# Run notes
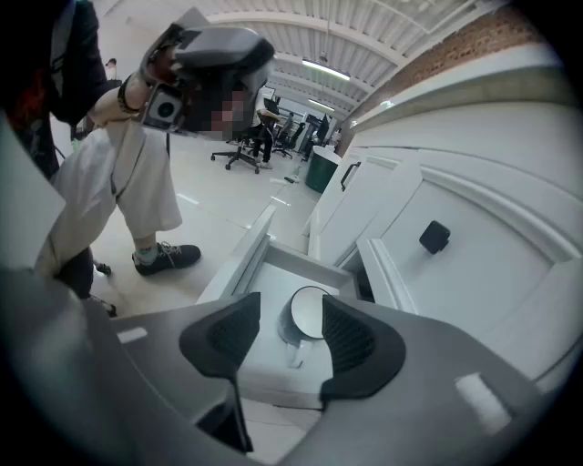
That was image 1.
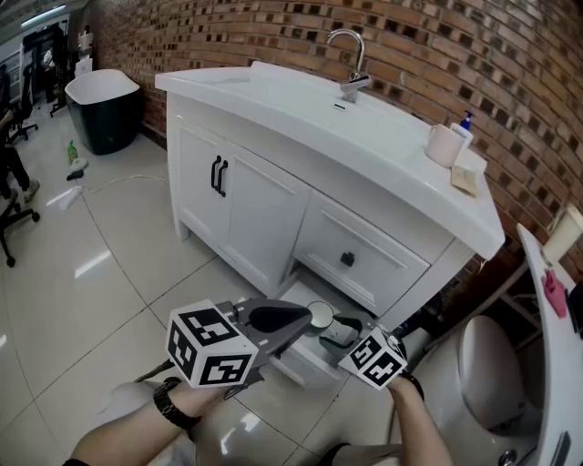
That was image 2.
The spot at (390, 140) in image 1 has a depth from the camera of 273 mm.
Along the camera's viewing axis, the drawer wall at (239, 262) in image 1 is 145 mm out.
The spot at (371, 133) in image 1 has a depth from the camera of 425 mm.
